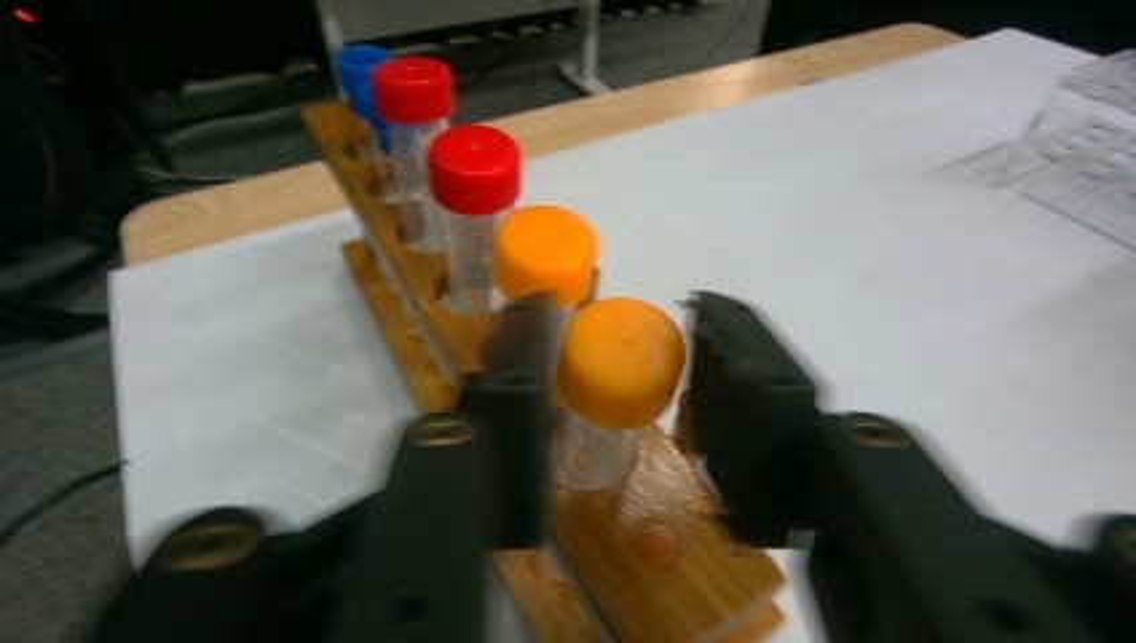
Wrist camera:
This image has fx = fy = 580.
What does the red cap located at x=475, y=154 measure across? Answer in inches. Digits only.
0.7

